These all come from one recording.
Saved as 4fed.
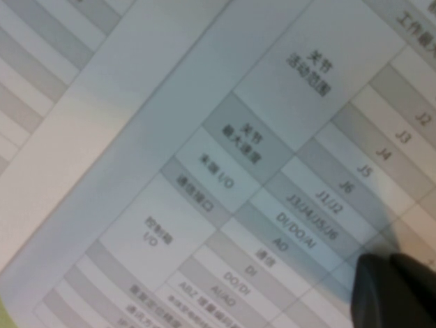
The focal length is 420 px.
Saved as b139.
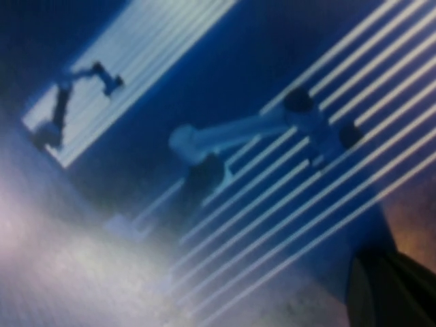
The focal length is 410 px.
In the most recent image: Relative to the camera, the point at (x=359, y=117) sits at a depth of 4 inches.
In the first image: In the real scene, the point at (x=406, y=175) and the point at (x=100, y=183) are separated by 3 inches, point to point.
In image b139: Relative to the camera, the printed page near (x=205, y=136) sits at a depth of 4 inches.
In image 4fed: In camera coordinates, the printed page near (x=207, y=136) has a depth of 4 inches.
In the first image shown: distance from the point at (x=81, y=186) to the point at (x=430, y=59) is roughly 4 inches
